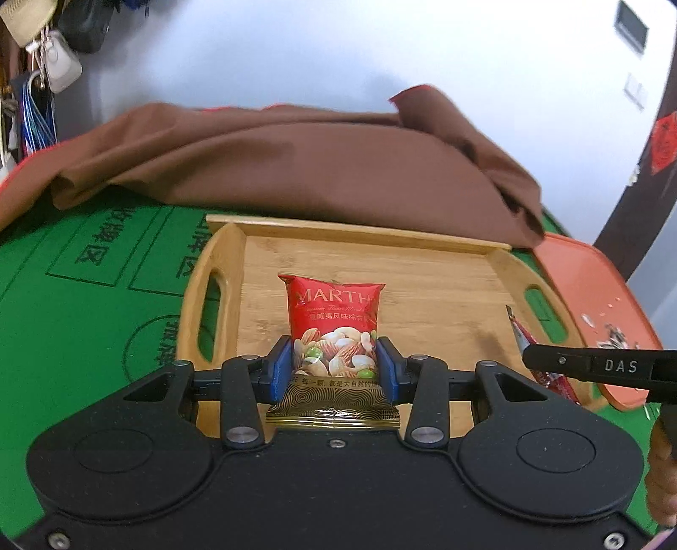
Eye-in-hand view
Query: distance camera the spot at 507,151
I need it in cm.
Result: 87 cm
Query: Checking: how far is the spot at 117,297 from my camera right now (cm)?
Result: 23 cm
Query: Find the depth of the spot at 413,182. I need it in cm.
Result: 40 cm
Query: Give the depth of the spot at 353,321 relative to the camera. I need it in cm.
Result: 14 cm
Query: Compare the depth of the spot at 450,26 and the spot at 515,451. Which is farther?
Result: the spot at 450,26
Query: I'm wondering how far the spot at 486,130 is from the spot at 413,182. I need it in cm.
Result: 63 cm
